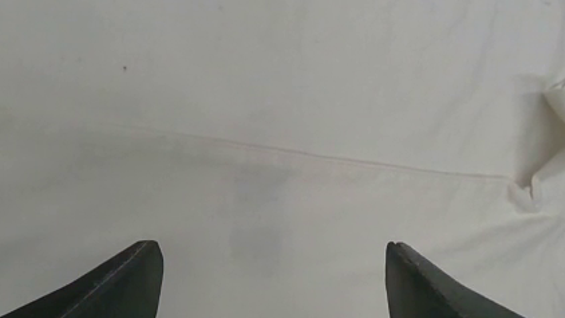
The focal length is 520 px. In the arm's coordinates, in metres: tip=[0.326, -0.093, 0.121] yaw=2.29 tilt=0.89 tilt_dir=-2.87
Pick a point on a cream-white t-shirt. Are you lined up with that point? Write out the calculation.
Cream-white t-shirt: at (267, 57)
Spot straight below the gripper: (168, 204)
Error right in the picture: about 0.051 m
Error up in the picture: about 0.072 m
Picture right, in the arm's axes = (cos(yaw), sin(yaw)) = (cos(2.29), sin(2.29)) = (-0.659, 0.752)
Picture up, in the arm's axes = (-sin(yaw), cos(yaw)) = (-0.752, -0.659)
Move = error right * picture right + error up * picture up = 0.051 * (-0.659, 0.752) + 0.072 * (-0.752, -0.659) = (-0.088, -0.009) m
New position = tip + move = (0.326, -0.093) + (-0.088, -0.009) = (0.238, -0.102) m
Length of the move = sqrt((-0.088)^2 + (-0.009)^2) = 0.088 m
Lined up (within 0.02 m)? 0.088 >= 0.02, so no
